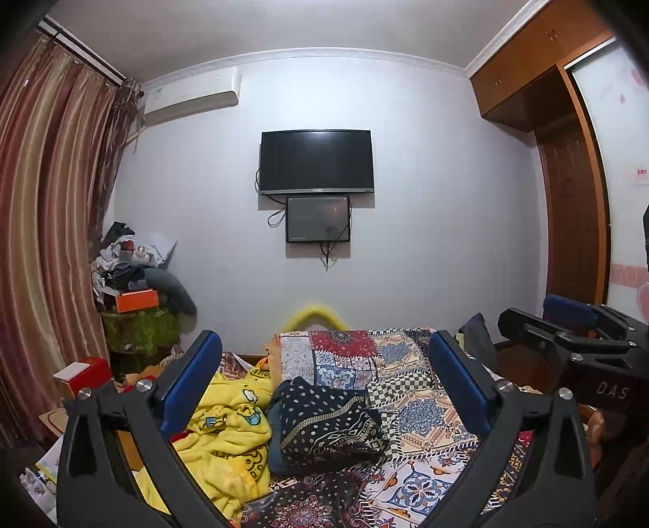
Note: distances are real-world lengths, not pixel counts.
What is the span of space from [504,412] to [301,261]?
1508 millimetres

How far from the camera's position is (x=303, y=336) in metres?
0.849

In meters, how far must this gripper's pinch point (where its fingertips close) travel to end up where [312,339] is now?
0.745

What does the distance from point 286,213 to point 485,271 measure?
1.511 metres

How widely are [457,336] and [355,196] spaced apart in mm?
1217

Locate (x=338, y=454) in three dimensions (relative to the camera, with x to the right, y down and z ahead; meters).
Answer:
(0.025, 0.338, 0.343)

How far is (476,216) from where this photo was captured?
1.591 m

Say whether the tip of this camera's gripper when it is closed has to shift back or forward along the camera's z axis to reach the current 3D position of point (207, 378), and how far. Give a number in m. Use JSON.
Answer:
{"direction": "back", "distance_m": 0.028}

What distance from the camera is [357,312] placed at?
1595mm

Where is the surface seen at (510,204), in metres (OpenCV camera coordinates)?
(1.542, -0.477, 1.603)

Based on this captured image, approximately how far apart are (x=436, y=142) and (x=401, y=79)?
593mm

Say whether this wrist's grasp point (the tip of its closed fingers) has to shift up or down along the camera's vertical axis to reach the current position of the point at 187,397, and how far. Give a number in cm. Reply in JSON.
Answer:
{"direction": "down", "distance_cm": 2.2}

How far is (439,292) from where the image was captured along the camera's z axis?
1.615 meters

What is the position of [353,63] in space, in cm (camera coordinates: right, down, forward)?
(22.1, -153.9, 146.3)

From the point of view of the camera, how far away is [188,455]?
0.308 meters

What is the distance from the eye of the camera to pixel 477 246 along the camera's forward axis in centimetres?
160.6

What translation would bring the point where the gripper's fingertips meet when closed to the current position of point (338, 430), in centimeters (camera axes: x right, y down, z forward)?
(2.5, 26.9, 24.7)

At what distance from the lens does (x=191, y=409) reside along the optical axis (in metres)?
0.083

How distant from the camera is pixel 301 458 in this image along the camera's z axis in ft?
1.143

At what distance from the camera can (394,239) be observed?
157.2 centimetres

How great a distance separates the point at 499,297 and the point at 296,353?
69.49 inches

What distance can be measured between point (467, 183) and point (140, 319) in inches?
91.70
